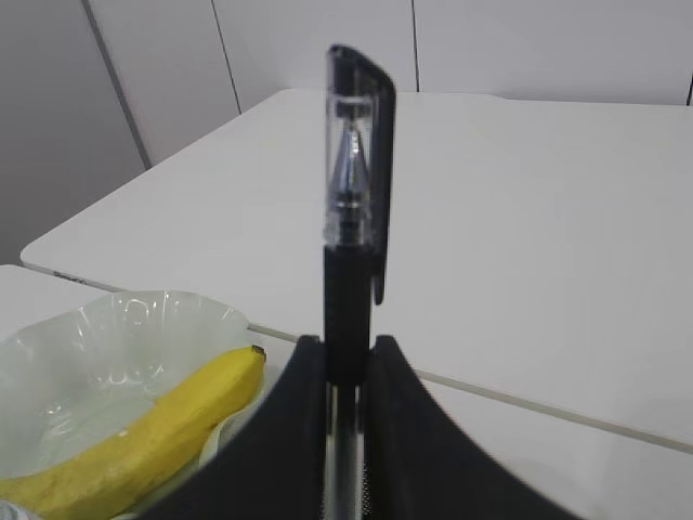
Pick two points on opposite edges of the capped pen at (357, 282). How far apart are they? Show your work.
Actual span ≈ 1.3 cm
Opposite edges: (323, 282), (383, 283)
Span in pixels = √((383 − 323)² + (283 − 282)²) = 60 px
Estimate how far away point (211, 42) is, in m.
1.138
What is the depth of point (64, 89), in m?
1.231
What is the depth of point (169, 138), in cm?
136.2
